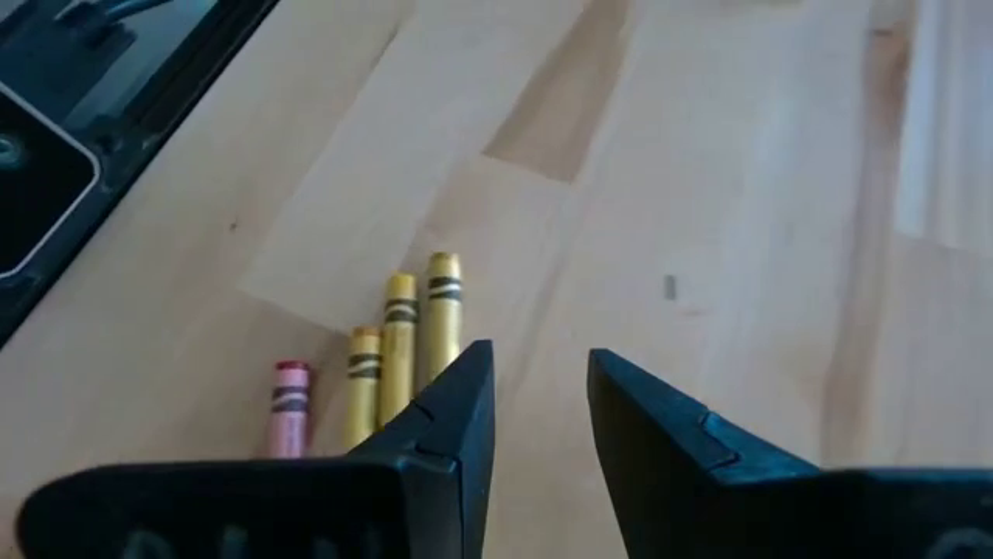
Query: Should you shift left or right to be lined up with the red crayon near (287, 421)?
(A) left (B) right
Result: (A) left
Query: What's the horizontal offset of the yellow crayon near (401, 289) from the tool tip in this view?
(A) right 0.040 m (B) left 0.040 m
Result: (B) left 0.040 m
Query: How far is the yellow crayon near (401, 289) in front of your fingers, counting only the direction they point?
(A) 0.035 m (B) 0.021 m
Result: (A) 0.035 m
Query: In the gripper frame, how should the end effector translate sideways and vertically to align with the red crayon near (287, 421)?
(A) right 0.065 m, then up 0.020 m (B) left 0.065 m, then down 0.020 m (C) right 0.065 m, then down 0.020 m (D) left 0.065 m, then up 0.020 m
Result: (B) left 0.065 m, then down 0.020 m
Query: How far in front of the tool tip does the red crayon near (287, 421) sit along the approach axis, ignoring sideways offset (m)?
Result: 0.008 m
